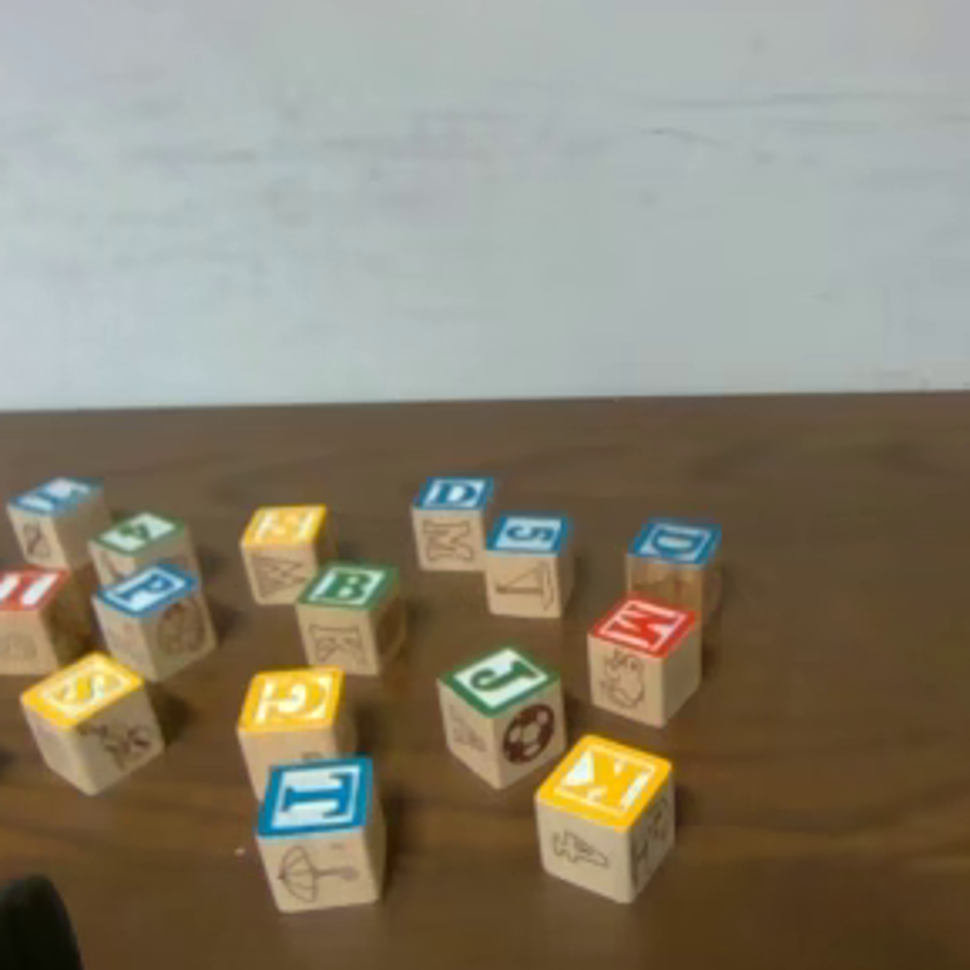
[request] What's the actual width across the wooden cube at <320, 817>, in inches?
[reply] 1.4 in
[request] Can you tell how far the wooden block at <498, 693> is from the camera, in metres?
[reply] Depth: 0.346 m.
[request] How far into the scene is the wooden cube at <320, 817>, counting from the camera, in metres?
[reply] About 0.302 m.
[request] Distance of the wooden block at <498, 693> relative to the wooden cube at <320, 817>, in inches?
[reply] Best guess: 2.7 in.
